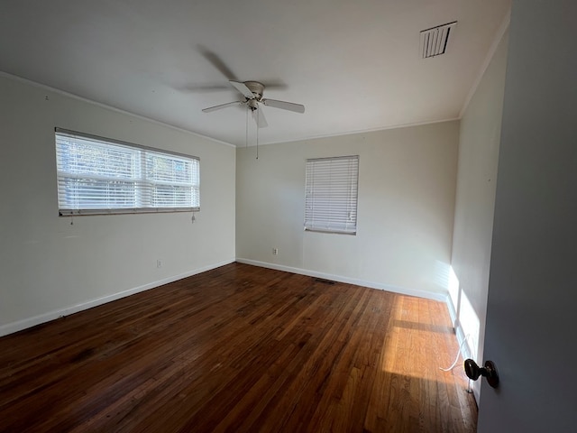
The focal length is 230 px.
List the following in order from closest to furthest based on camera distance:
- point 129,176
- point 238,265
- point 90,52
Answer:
1. point 90,52
2. point 129,176
3. point 238,265

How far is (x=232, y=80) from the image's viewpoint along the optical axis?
6.96ft

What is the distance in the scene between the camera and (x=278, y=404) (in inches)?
62.4

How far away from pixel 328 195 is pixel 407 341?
2.41 metres

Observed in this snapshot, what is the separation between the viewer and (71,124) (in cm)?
268

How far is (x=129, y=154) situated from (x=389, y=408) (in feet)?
13.0

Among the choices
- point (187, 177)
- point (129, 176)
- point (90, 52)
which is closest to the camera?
point (90, 52)

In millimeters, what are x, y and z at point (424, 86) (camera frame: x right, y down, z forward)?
(1316, -1264, 2275)

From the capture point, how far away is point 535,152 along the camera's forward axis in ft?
1.71

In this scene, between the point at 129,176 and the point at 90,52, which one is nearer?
the point at 90,52

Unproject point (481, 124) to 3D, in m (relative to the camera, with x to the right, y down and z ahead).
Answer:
(1.60, -0.76, 1.95)

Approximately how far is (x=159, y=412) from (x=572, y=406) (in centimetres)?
197

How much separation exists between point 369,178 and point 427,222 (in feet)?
3.43

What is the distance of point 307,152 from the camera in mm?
4191

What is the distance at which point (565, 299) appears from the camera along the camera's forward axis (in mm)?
397

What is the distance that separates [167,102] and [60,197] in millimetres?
1606

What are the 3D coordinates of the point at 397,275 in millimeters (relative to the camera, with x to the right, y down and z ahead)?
(1648, 896, 3559)

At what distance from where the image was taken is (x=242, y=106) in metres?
2.84

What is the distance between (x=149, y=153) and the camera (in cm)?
348

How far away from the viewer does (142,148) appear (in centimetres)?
336

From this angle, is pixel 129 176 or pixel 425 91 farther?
pixel 129 176

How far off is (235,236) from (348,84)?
3.75 meters

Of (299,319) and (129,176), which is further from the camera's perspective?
(129,176)
